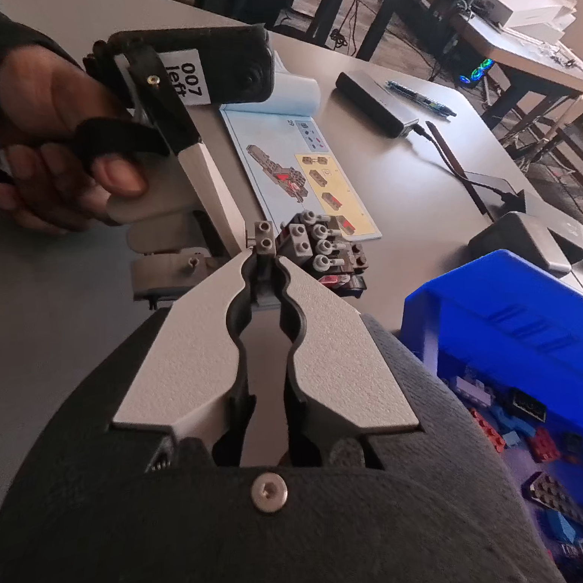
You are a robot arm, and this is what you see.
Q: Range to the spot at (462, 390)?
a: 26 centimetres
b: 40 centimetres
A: a
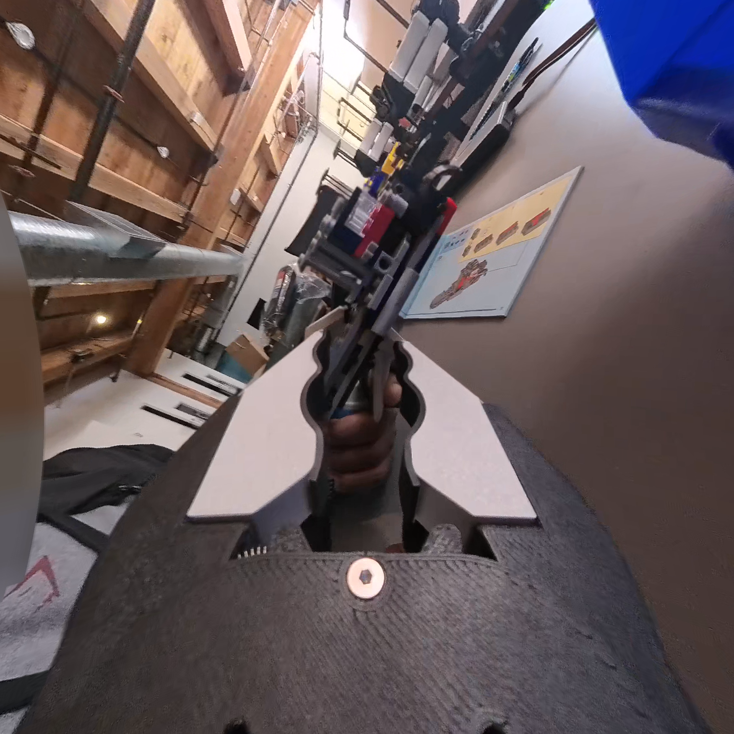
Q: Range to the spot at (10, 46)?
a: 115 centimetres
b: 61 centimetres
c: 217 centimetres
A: c
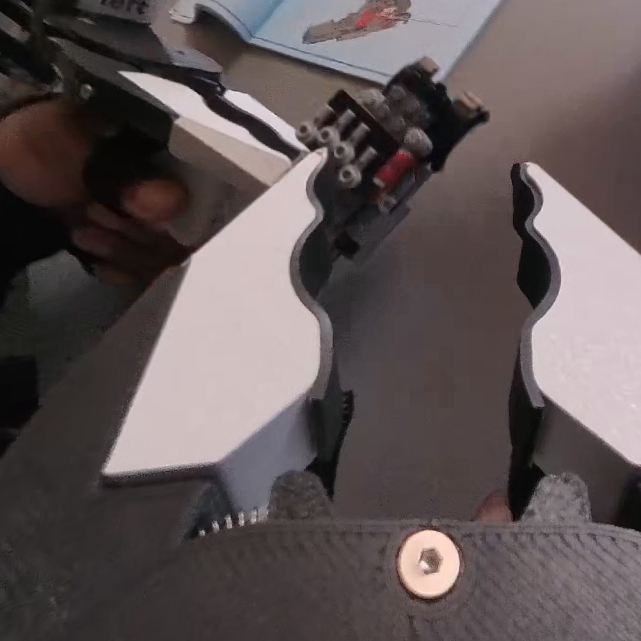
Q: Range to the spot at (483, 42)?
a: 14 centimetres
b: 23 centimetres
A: b
